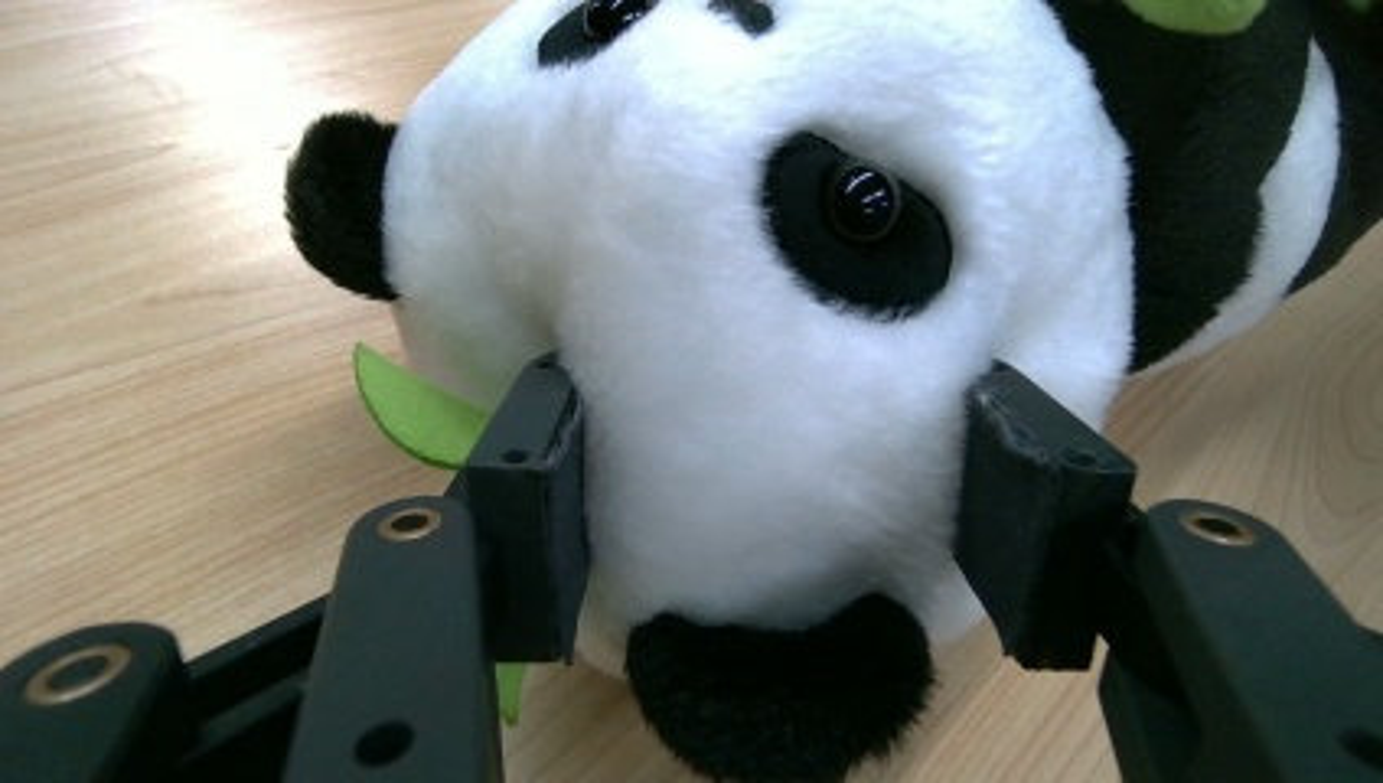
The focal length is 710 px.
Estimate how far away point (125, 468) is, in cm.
14.2
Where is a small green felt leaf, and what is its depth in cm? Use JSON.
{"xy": [428, 422], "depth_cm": 11.8}
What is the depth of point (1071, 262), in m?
0.092
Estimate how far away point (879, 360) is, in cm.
7.7
